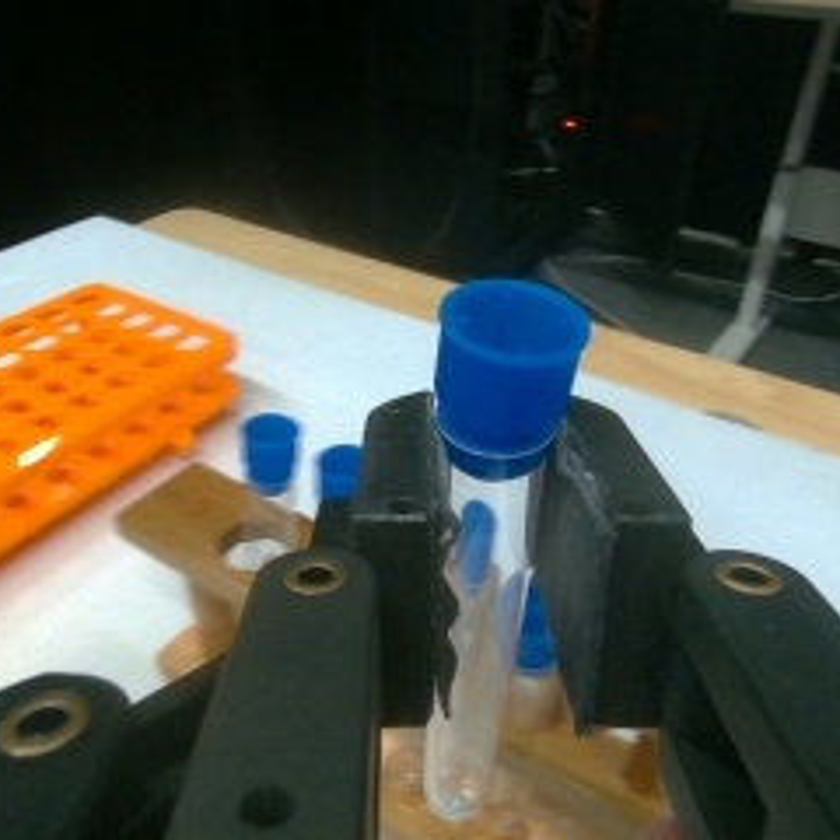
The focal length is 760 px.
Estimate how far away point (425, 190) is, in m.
1.635
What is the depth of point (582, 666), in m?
0.079
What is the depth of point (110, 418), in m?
0.349
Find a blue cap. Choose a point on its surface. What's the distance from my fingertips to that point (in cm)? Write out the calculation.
Where the fingertips would meet: pixel (471, 463), depth ≈ 11.2 cm
Blue cap: pixel (512, 327), depth ≈ 7.3 cm
Ahead = object depth − fingertip depth = 7.3 − 11.2 = -3.9 cm
Right of the fingertips ≈ 0.1 cm
Down from the fingertips ≈ -1.5 cm
Total distance = √(ahead² + right² + down²) = √((-3.9)² + 0.1² + (-1.5)²) = 4.2 cm
